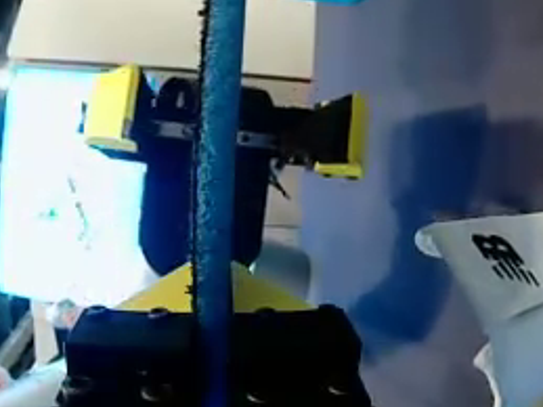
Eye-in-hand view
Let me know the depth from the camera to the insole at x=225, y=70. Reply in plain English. The depth of the insole at x=225, y=70 is 8.2 centimetres.
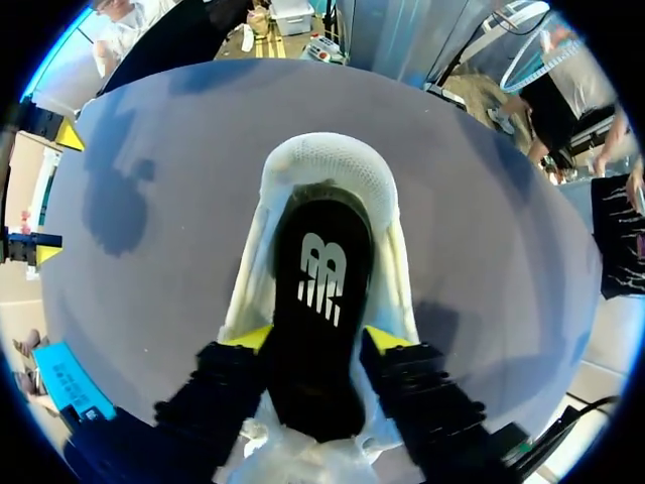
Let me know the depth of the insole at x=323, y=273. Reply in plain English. The depth of the insole at x=323, y=273 is 13.2 centimetres.
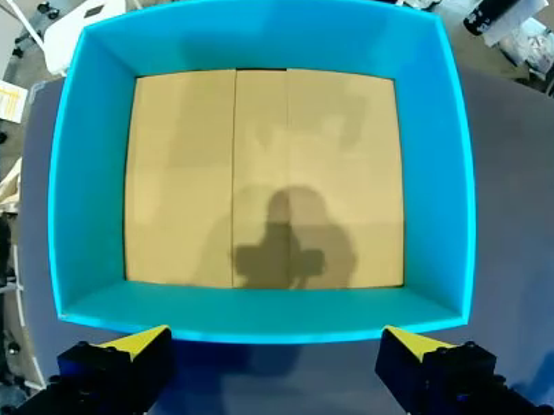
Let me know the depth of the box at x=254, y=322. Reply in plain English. The depth of the box at x=254, y=322 is 22.4 centimetres.
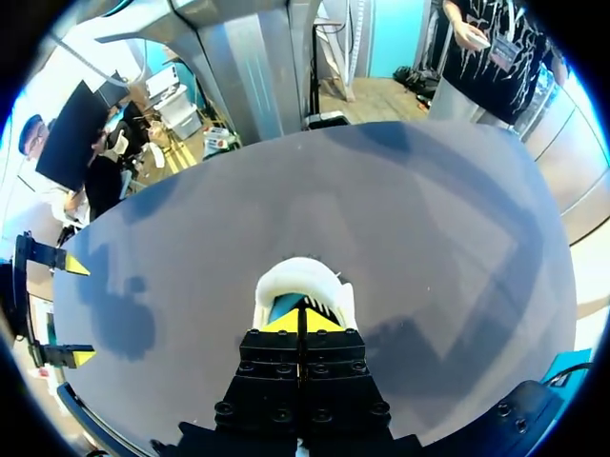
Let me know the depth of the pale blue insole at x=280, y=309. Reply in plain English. The depth of the pale blue insole at x=280, y=309 is 11.5 centimetres.
